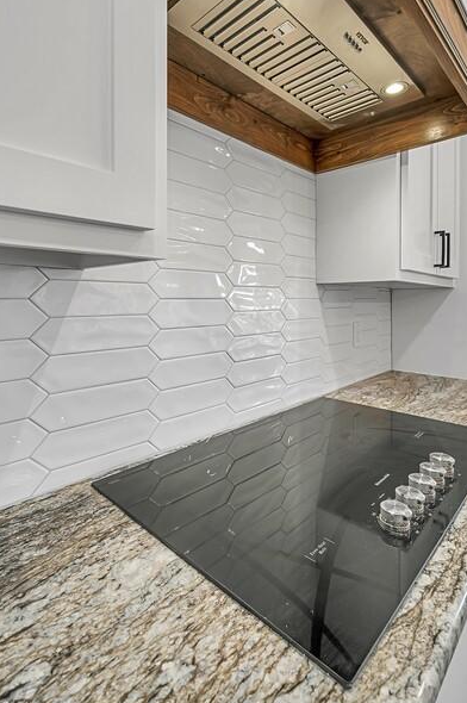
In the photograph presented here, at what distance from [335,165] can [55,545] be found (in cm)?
140

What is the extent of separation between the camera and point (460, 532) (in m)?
0.72

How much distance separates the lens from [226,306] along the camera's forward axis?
1.18 meters

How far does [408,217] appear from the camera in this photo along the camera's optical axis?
1.35 m

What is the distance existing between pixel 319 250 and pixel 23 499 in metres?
1.24

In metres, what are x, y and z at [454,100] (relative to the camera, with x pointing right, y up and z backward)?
(0.62, 0.70, -1.07)

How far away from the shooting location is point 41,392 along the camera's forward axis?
0.80 meters

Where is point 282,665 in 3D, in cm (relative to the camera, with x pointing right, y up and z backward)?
(5, -33, -47)

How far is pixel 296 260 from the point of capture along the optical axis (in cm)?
144

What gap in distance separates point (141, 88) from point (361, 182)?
107cm

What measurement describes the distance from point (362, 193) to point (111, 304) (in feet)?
3.25

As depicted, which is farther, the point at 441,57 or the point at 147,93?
the point at 441,57

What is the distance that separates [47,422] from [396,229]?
1.18 m

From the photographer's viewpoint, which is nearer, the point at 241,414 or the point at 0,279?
the point at 0,279

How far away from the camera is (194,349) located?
110 cm

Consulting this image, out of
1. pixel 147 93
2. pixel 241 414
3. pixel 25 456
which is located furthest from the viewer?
pixel 241 414

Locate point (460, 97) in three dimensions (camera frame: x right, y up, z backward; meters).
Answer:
(0.58, 0.65, -0.98)

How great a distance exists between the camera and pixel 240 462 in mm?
1019

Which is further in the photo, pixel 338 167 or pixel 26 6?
pixel 338 167

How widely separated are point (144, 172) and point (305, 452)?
827 millimetres

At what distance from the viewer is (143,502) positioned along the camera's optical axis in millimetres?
813

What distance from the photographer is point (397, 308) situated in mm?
2091

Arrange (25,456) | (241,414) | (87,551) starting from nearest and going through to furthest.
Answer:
1. (87,551)
2. (25,456)
3. (241,414)
